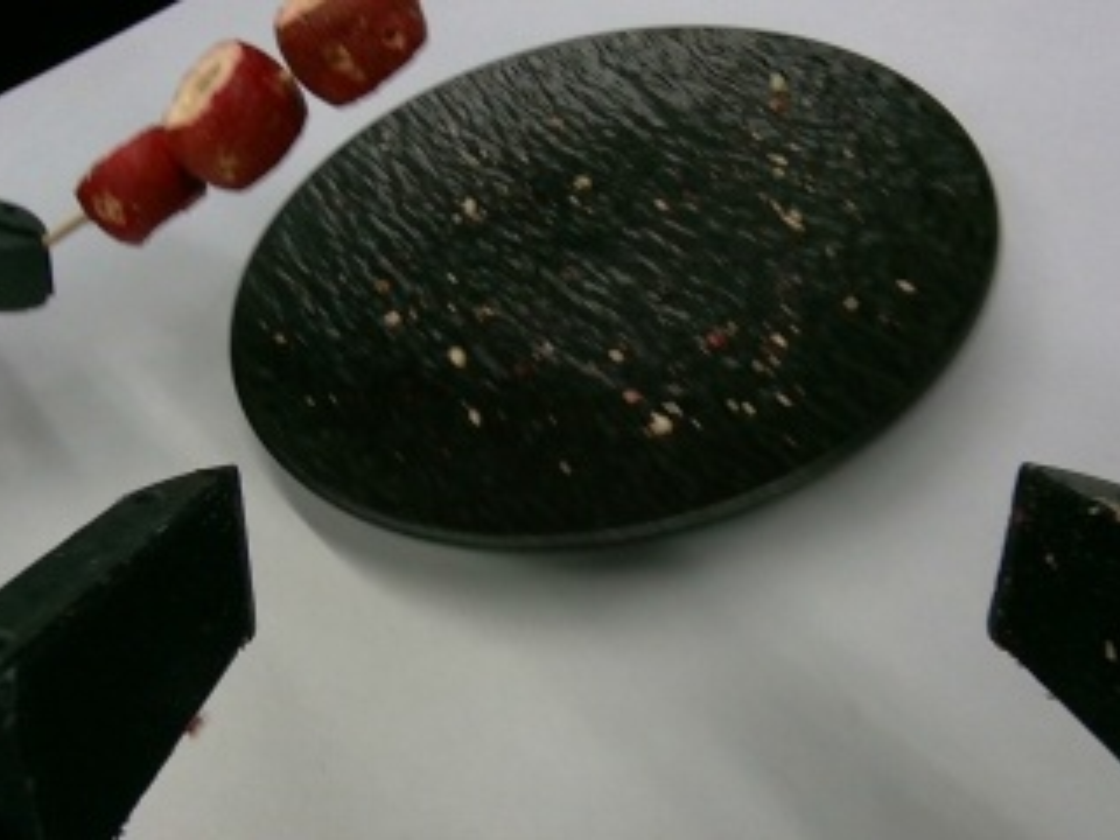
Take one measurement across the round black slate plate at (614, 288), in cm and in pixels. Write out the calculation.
Actual size ≈ 19.7 cm
Opposite edges: (237, 371), (992, 203)
Size in pixels = √((992 - 237)² + (371 - 203)²) = 773 px
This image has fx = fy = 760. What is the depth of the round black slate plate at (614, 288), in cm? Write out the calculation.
Depth = focal length × actual size / size in pixels = 760 × 19.7 / 773 = 19.4 cm
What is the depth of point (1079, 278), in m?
0.192
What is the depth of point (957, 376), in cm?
18.2
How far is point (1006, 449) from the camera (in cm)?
16.7
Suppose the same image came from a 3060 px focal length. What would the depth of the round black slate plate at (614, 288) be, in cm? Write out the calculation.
Depth = focal length × actual size / size in pixels = 3060 × 19.7 / 773 = 78.0 cm
